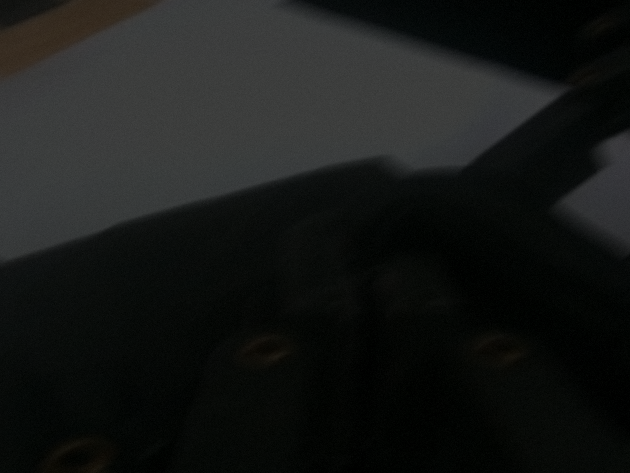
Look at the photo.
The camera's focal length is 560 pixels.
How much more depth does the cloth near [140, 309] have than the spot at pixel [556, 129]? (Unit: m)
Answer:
Approx. 0.081 metres
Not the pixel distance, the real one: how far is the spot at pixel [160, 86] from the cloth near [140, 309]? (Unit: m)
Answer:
Approx. 0.198 metres
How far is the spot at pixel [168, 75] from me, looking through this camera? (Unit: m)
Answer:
Approx. 0.379 metres
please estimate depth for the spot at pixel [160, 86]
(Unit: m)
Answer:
Approx. 0.369 metres
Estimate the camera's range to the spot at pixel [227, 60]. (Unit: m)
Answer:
Approx. 0.398 metres
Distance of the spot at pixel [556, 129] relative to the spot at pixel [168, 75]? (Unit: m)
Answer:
Approx. 0.297 metres
